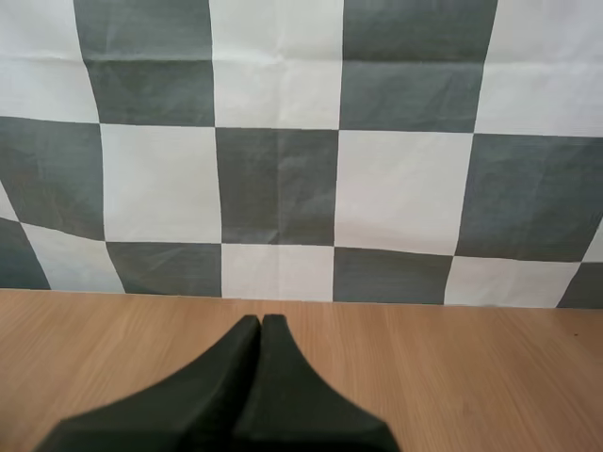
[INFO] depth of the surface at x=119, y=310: 48.7 cm.
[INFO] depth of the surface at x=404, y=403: 37.1 cm.
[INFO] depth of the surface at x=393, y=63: 41.2 cm.
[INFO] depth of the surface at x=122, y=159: 47.7 cm.
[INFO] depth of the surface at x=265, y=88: 44.0 cm.
